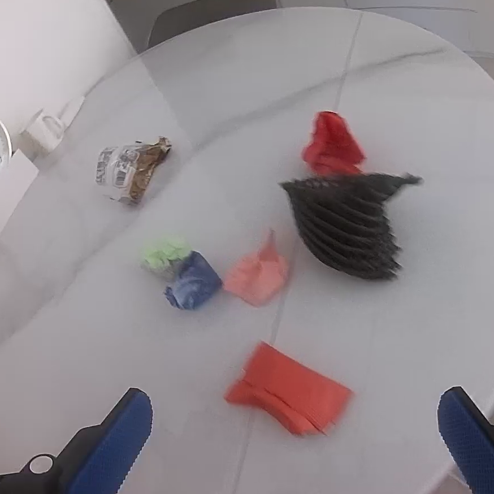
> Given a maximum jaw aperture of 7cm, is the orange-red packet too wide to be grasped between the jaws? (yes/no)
no
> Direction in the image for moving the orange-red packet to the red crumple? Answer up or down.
up
